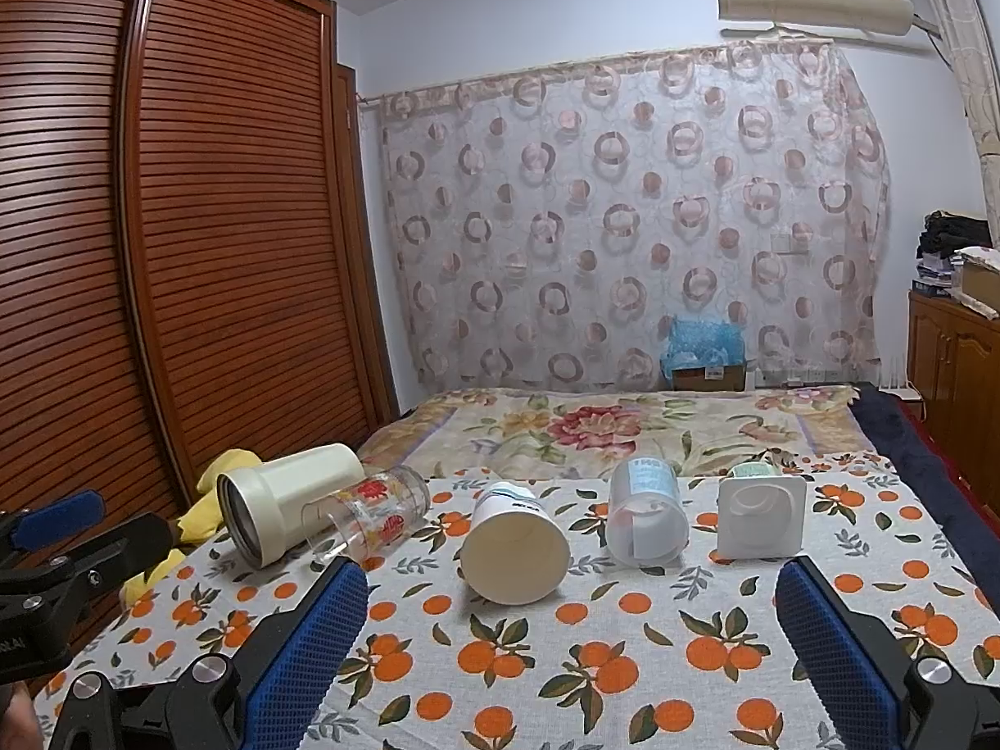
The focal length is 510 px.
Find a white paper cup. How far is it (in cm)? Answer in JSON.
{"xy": [517, 552], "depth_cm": 31.8}
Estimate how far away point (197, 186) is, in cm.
77.5
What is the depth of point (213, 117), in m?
0.769
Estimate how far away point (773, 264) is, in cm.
198.4
